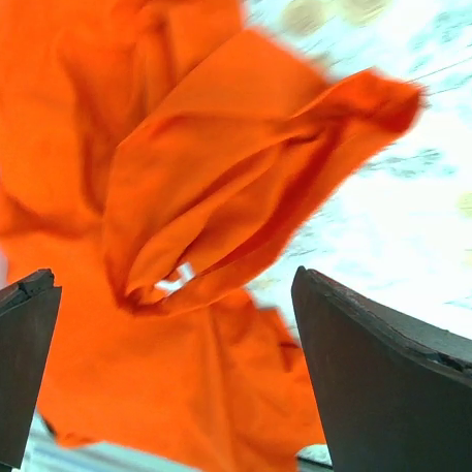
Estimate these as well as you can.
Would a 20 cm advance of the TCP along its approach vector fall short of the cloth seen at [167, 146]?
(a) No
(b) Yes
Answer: a
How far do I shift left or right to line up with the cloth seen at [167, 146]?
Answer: left: 0.7 cm
